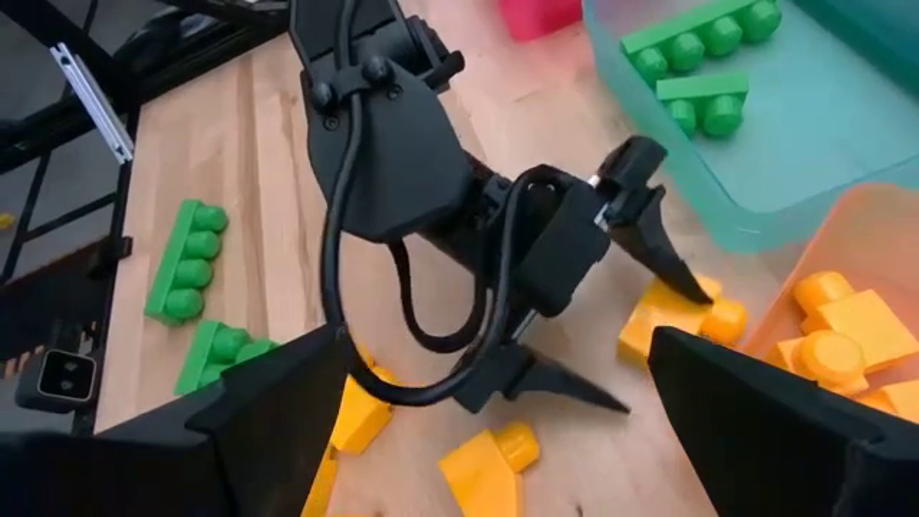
Which edge of the green block at pixel (193, 244), left or right as the camera sees it, should a person grab to hold it at the end nearest the gripper?
right
Answer true or false: in the wrist camera view, the gripper is to the left of the green block at pixel (193, 244).
false
If this picture were rotated 90 degrees clockwise, which of the green block at pixel (193, 244) or the yellow block at pixel (365, 414) would be further left?
the yellow block
A scan reads the image's pixels row by row starting from the bottom. Which does it reach first, the yellow block at pixel (365, 414) or the green block at pixel (193, 244)?
the yellow block
